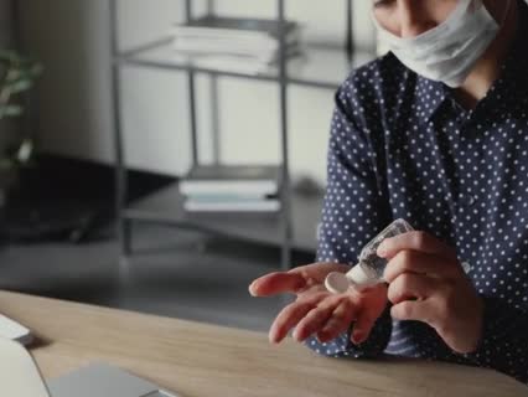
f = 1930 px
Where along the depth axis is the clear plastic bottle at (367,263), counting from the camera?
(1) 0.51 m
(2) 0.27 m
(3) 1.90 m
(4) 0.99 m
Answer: (3) 1.90 m
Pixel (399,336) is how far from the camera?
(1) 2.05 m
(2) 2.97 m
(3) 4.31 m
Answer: (1) 2.05 m
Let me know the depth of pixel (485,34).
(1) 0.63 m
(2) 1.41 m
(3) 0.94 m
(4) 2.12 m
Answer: (4) 2.12 m
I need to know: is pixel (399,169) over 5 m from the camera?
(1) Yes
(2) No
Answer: (2) No
